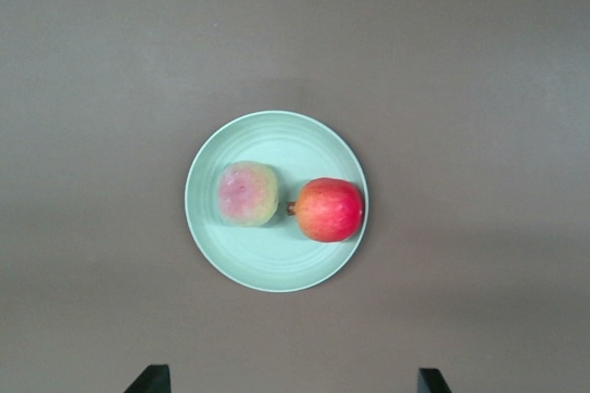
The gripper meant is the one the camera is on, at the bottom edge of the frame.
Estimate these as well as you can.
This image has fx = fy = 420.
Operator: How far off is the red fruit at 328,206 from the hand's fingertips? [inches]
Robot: 12.2 in
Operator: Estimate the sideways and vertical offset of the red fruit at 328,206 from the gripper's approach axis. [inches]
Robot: 0.7 in right, 1.7 in up
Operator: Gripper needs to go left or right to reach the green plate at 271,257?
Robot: left
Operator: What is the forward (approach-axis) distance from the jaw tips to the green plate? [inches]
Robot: 15.2 in
